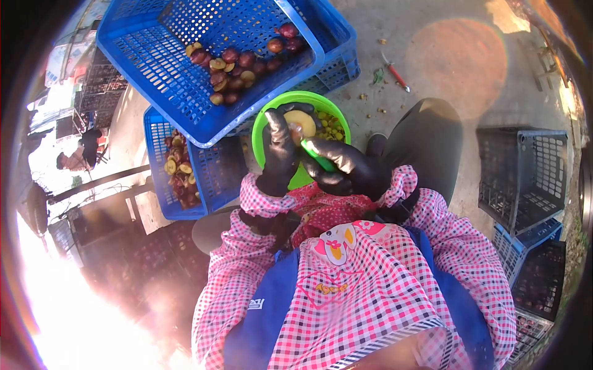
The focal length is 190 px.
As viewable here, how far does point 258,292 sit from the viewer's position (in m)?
0.23

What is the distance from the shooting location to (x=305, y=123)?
0.885ft

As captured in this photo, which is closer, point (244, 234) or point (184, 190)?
point (244, 234)

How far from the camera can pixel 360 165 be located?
10.41 inches

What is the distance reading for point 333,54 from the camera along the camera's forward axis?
1.146 ft

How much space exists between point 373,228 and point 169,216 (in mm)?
885

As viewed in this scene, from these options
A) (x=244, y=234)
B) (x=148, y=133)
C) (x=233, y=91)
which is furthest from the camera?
(x=148, y=133)

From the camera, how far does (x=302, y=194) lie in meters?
0.48

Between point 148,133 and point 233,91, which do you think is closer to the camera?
point 233,91

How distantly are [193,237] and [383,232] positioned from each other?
19.29 inches

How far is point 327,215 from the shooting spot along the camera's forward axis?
369 millimetres

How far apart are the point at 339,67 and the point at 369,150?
304 mm

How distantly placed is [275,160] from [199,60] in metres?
0.49

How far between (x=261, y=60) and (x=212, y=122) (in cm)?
25.9

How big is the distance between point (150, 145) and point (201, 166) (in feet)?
1.26

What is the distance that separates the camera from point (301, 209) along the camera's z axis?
1.769 ft

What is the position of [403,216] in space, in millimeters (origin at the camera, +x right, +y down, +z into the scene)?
(166, 44, 288)

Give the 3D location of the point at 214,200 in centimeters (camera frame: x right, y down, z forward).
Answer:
(-35.8, 4.3, 68.8)

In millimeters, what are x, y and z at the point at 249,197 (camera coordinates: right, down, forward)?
(-91, 13, 300)

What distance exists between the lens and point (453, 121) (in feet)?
0.79

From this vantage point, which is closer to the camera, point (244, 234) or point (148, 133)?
point (244, 234)

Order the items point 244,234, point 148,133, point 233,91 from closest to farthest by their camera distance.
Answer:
point 244,234 < point 233,91 < point 148,133

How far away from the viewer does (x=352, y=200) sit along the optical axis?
1.333 ft
